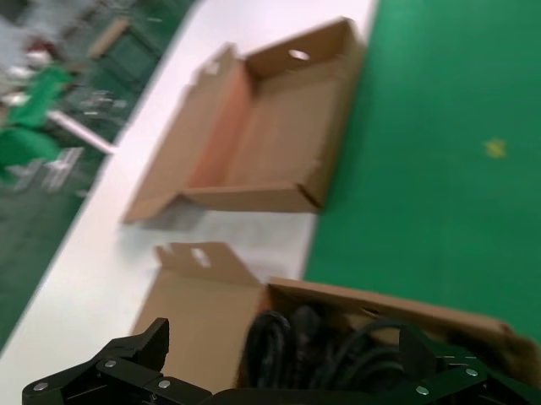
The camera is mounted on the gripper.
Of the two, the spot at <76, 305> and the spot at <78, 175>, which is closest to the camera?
the spot at <76, 305>
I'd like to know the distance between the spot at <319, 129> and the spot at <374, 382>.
27.7 centimetres
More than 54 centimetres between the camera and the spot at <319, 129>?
no
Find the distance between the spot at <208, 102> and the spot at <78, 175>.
291.5 centimetres
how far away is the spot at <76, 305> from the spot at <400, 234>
47.5 centimetres
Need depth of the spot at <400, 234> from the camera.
29.0 centimetres
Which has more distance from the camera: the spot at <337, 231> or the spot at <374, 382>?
the spot at <337, 231>
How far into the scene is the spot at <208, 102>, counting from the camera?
47.6 centimetres
